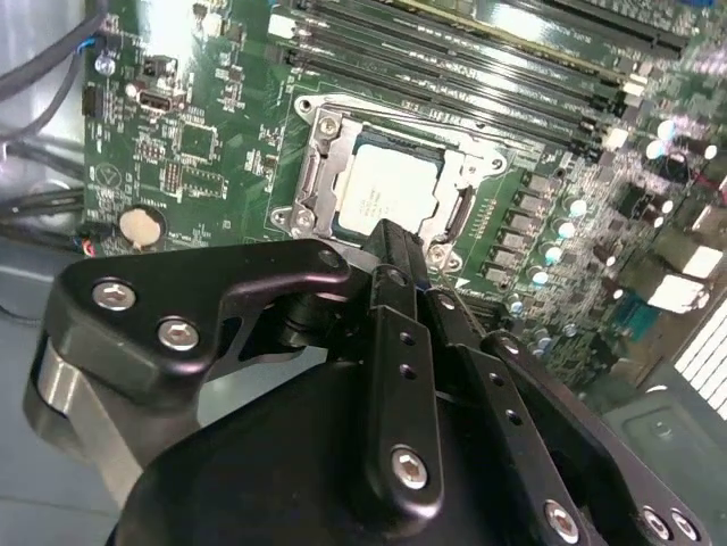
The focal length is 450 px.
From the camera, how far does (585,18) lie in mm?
181

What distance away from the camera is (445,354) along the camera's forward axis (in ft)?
0.345

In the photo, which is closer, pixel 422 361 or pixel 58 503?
pixel 422 361

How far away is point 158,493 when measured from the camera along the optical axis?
0.052m

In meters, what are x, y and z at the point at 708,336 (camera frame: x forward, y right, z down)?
(0.214, 0.167, 0.032)

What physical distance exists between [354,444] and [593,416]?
6.5 cm

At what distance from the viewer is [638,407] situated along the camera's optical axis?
223mm

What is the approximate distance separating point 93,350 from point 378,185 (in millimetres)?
164

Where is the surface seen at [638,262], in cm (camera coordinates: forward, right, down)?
(23.9, 14.8, -0.5)

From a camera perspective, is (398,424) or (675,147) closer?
(398,424)

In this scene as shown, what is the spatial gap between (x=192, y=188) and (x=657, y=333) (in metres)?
0.257

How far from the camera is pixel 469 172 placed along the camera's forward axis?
0.215m

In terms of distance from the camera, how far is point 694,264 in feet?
0.698

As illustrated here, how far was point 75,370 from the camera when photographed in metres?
0.069

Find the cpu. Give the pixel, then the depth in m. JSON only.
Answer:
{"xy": [386, 192], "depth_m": 0.216}

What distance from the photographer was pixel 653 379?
238 millimetres

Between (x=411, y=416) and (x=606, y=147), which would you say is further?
(x=606, y=147)

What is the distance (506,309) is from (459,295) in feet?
0.091
